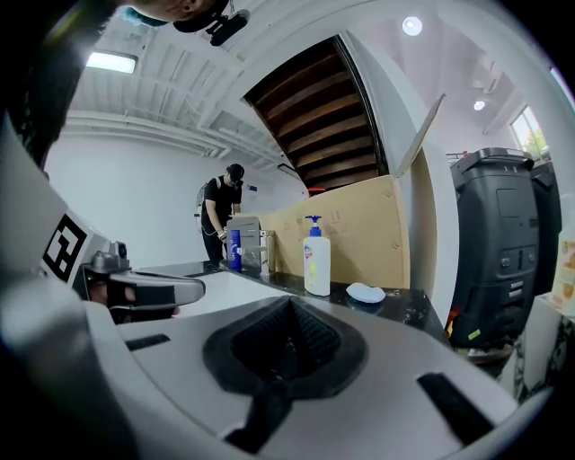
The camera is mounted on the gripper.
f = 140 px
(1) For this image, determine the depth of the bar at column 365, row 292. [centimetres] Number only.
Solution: 26.8
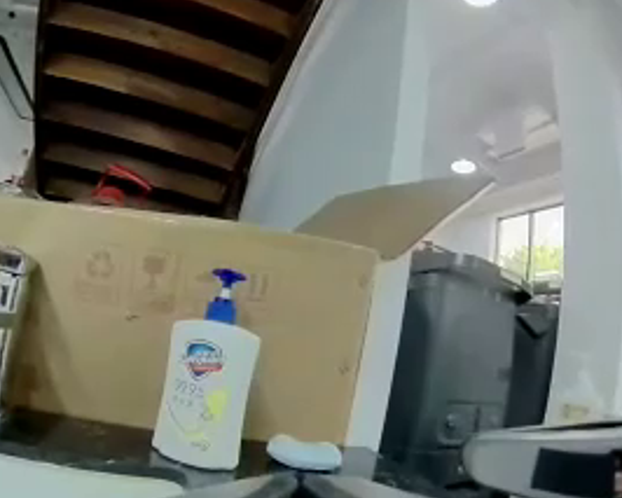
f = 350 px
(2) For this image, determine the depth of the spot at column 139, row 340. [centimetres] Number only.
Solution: 37.2
